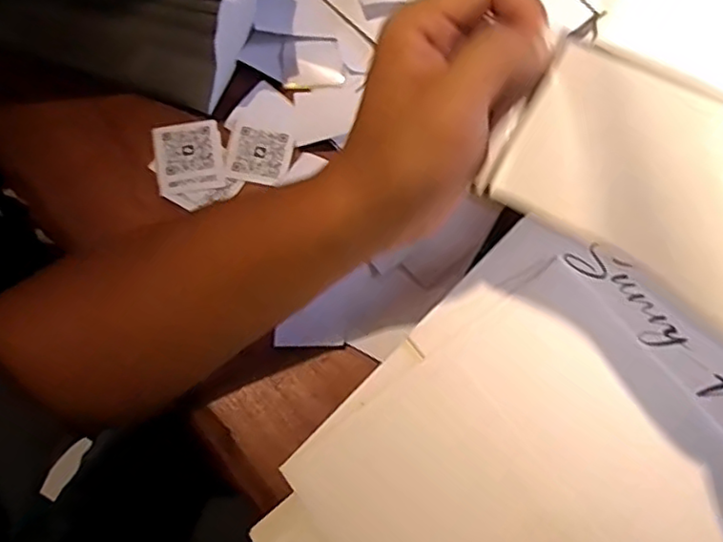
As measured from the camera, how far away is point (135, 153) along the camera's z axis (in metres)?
0.440

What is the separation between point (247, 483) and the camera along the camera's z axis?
0.377 meters

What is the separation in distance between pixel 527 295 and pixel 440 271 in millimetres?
64

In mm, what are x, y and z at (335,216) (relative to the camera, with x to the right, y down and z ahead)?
(-13, -26, 302)

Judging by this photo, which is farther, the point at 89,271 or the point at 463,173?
the point at 89,271

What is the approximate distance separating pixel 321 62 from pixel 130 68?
0.135 m

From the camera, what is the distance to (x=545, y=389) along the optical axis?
35.0cm

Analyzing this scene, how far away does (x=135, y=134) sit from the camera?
446 mm

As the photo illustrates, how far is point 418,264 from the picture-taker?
41.3 cm

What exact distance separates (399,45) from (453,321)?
15.7 centimetres

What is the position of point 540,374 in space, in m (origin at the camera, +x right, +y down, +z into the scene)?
(0.097, 0.056, 0.353)

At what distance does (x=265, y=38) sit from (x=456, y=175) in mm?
250

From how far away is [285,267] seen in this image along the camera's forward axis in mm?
329

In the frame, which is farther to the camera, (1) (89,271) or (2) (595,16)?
(2) (595,16)

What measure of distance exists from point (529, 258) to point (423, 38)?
6.06 inches

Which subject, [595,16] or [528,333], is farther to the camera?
[595,16]

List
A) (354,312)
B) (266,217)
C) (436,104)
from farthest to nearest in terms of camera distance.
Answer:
1. (354,312)
2. (266,217)
3. (436,104)

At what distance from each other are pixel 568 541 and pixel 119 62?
15.54 inches

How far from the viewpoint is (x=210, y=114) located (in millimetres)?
451

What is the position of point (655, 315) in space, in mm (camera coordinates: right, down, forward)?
(166, 25, 372)

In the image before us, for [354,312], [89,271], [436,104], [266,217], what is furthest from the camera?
[354,312]

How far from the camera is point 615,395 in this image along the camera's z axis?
34.5cm

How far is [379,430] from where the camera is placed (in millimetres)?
354
